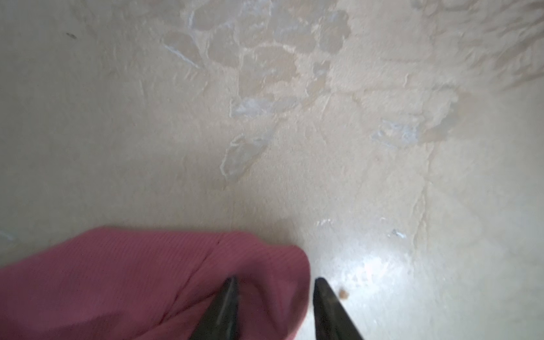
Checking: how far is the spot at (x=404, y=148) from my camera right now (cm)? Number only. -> 10.7
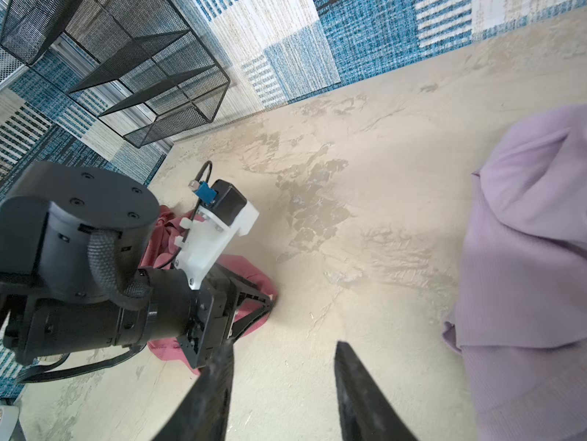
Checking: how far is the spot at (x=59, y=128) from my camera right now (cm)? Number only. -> 61.9
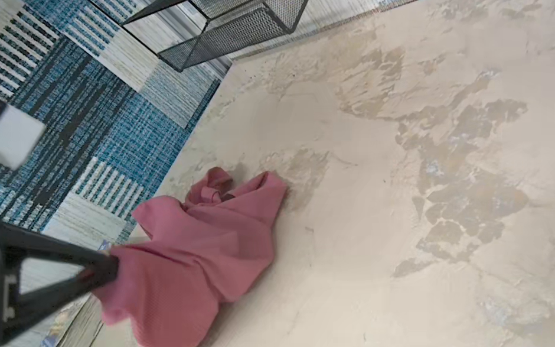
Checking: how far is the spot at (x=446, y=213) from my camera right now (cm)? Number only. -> 30.6
